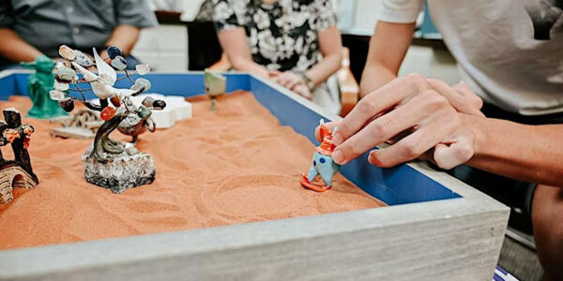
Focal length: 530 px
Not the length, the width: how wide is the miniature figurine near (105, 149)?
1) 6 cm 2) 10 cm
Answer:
2
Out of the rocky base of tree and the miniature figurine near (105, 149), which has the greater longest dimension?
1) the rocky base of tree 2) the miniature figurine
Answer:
2
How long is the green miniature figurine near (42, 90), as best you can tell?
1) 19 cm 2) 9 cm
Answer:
2
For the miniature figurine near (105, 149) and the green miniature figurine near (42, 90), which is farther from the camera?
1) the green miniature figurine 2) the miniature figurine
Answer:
1
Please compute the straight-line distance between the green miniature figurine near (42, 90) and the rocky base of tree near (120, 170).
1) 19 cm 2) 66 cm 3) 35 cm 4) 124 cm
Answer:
3
